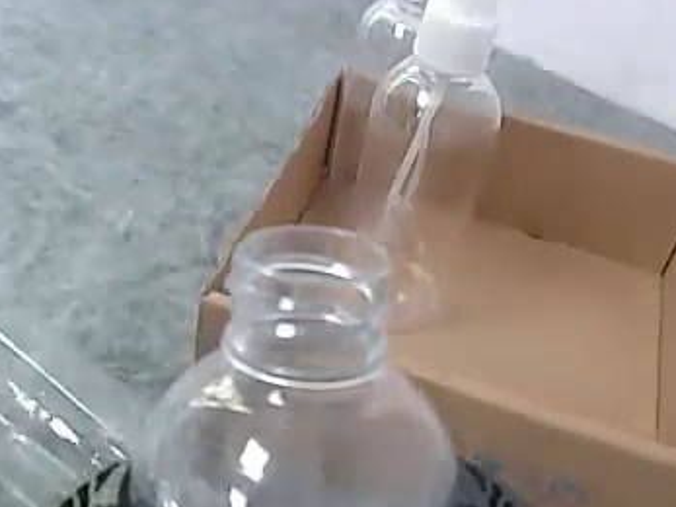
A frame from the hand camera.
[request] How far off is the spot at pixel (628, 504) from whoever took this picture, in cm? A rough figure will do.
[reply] 23 centimeters
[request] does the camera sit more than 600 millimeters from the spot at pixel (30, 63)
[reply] no
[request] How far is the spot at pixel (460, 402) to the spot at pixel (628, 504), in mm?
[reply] 51 millimeters
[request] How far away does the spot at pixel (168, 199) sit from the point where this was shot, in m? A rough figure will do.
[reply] 0.34 meters
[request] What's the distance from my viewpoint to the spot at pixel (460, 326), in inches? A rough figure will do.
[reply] 12 inches
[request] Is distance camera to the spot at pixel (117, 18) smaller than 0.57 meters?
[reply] yes
